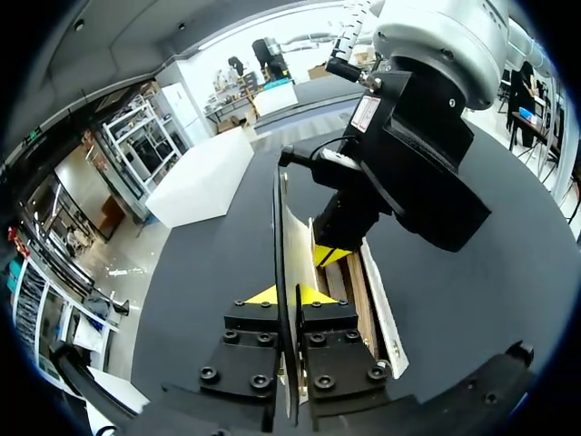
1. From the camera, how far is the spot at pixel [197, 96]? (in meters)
4.298
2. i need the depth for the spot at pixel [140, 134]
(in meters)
2.595
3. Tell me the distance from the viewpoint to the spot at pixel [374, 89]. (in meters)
0.091
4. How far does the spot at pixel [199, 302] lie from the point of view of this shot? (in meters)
0.370
